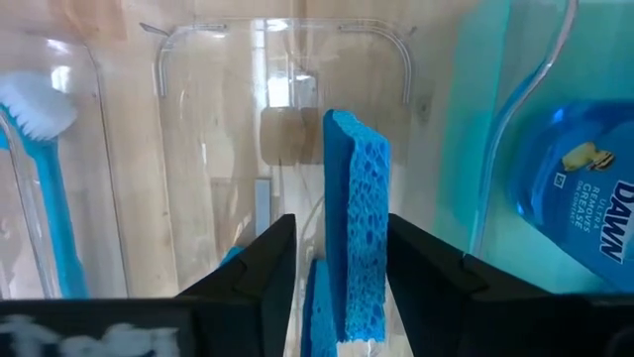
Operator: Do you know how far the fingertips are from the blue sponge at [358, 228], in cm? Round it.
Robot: The fingertips are 2 cm from the blue sponge at [358, 228].
